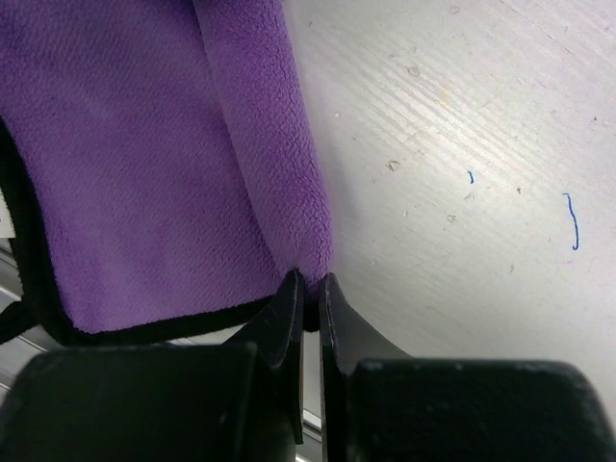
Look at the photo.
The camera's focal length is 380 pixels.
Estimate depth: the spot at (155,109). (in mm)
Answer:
145 millimeters, roughly.
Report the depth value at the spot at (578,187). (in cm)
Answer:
Its depth is about 14.6 centimeters.
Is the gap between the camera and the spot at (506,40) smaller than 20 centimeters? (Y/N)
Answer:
Y
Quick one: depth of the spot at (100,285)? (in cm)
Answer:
15.7 centimeters, roughly.
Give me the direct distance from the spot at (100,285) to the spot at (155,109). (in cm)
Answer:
Approximately 7.6 centimeters.
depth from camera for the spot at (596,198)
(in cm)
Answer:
The depth is 14.6 centimeters.
